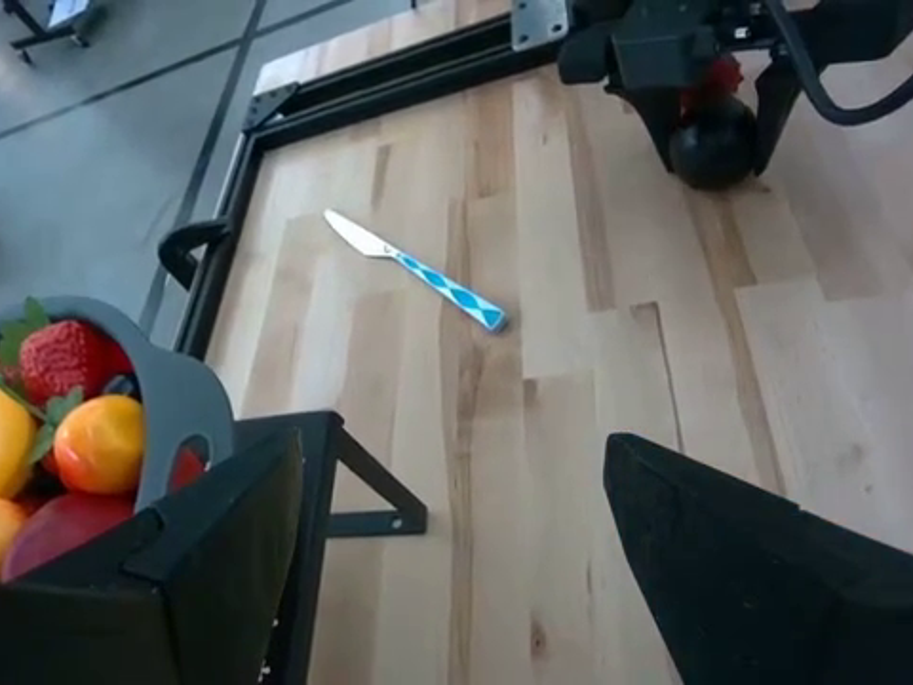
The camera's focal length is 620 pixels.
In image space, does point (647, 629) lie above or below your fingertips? below
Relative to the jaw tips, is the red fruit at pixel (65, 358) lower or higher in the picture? higher
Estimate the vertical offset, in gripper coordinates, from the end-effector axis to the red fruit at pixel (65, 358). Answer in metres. 0.024 down
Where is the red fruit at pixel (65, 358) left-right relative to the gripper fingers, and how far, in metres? 0.131 left
